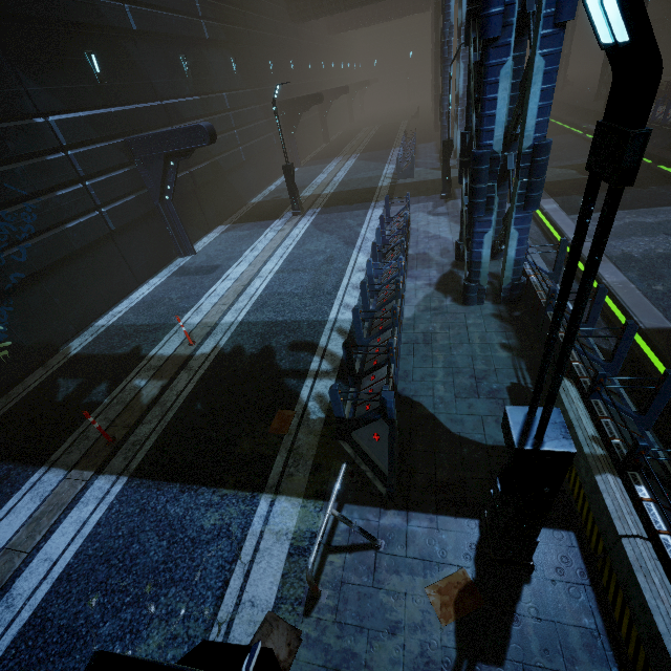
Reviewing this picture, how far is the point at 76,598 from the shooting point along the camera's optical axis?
485 centimetres

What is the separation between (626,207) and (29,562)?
2180 cm

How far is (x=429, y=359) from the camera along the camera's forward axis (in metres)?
7.54

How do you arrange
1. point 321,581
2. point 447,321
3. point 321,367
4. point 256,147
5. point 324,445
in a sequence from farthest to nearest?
1. point 256,147
2. point 447,321
3. point 321,367
4. point 324,445
5. point 321,581

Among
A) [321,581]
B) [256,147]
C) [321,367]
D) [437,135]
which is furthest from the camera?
[437,135]

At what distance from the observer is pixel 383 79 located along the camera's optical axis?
213 feet

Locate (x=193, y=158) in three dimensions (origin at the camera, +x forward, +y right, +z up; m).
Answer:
(16.84, -7.13, 8.87)

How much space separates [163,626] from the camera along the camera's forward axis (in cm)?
440

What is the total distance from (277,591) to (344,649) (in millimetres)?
1078

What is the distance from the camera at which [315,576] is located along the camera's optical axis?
456cm

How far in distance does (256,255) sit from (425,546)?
12655 millimetres

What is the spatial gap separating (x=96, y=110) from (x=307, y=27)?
32.3 m

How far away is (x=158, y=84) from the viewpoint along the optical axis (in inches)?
590

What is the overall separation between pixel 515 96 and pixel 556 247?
6.42 metres

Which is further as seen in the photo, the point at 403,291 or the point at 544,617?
the point at 403,291

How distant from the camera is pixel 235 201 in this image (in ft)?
68.7

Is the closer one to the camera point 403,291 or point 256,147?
point 403,291

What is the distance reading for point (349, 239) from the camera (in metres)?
14.0

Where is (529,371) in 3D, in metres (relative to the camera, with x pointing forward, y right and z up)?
(6.76, 3.92, -0.73)

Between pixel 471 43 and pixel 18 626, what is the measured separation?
513 inches

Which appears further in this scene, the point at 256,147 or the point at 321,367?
the point at 256,147

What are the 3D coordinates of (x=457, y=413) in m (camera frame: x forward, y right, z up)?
(6.26, 2.28, -1.46)

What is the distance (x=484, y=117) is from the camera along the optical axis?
636 centimetres
